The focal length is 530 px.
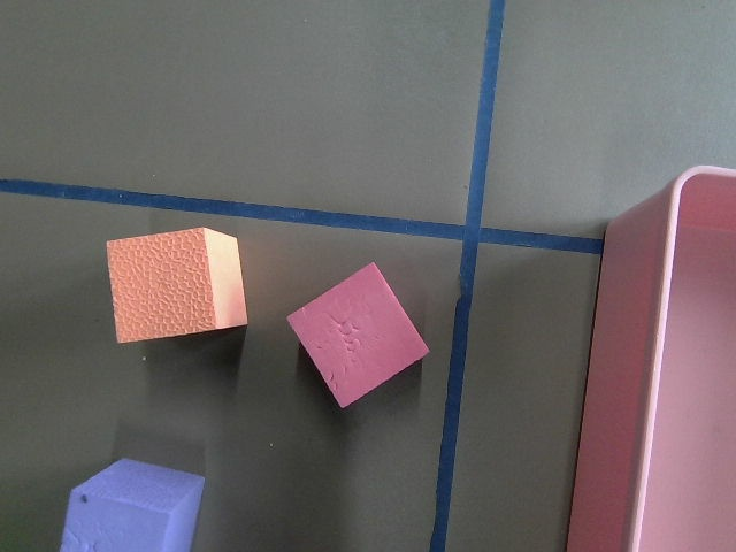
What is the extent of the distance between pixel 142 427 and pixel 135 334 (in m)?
0.096

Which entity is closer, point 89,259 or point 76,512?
point 76,512

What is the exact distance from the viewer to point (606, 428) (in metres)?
0.308

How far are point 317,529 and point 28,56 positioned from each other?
1.290 feet

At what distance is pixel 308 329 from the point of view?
0.308 metres

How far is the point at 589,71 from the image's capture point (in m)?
0.363

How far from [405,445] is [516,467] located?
76mm

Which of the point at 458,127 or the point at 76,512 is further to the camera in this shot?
the point at 458,127

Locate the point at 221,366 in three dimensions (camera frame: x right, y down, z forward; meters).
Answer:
(-0.102, 0.064, 0.369)

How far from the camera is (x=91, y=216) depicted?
37.5 cm

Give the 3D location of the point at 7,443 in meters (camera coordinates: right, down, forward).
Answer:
(-0.255, 0.120, 0.373)

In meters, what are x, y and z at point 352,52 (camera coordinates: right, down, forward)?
(-0.011, -0.155, 0.371)

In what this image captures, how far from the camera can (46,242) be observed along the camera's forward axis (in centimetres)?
37.6

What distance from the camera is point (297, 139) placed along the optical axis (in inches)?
14.60

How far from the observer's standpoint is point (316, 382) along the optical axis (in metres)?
0.365

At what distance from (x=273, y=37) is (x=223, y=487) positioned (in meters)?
0.316

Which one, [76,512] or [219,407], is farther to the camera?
[219,407]

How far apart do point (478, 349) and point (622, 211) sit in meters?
0.135

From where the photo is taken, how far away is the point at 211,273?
31.0 cm

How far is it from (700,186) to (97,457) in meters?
0.414

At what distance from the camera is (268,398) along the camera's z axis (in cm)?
36.7
